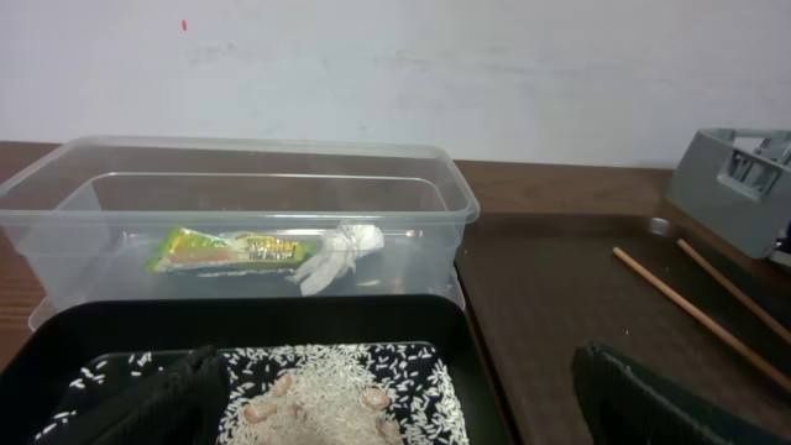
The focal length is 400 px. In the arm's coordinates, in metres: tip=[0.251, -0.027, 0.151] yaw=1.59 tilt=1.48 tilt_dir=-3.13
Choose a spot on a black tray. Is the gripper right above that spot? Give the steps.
Black tray: at (103, 328)
Going straight down, the gripper lands: below the image
Offset right in the image ≈ -0.181 m
Offset up in the image ≈ 0.122 m
Image right, in the arm's axes = (cos(yaw), sin(yaw)) = (cos(1.59), sin(1.59)) = (-0.019, 1.000)
Image up, in the arm's axes = (-sin(yaw), cos(yaw)) = (-1.000, -0.019)
Move = offset right * image right + offset up * image up = -0.181 * (-0.019, 1.000) + 0.122 * (-1.000, -0.019) = (-0.119, -0.183) m
Target = tip + move = (0.251, -0.027) + (-0.119, -0.183) = (0.132, -0.210) m
Length of the move = sqrt((-0.119)^2 + (-0.183)^2) = 0.218 m
Lined up (within 0.02 m)? 0.218 >= 0.02, so no
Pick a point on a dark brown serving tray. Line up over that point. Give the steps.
Dark brown serving tray: at (556, 296)
Going straight down, the gripper lands: below the image
Offset right in the image ≈ 0.160 m
Offset up in the image ≈ 0.213 m
Image right, in the arm's axes = (cos(yaw), sin(yaw)) = (cos(1.59), sin(1.59)) = (-0.019, 1.000)
Image up, in the arm's axes = (-sin(yaw), cos(yaw)) = (-1.000, -0.019)
Move = offset right * image right + offset up * image up = 0.160 * (-0.019, 1.000) + 0.213 * (-1.000, -0.019) = (-0.216, 0.156) m
Target = tip + move = (0.251, -0.027) + (-0.216, 0.156) = (0.035, 0.129) m
Length of the move = sqrt((-0.216)^2 + 0.156^2) = 0.266 m
Lined up already (within 0.02 m)? 0.266 >= 0.02, so no
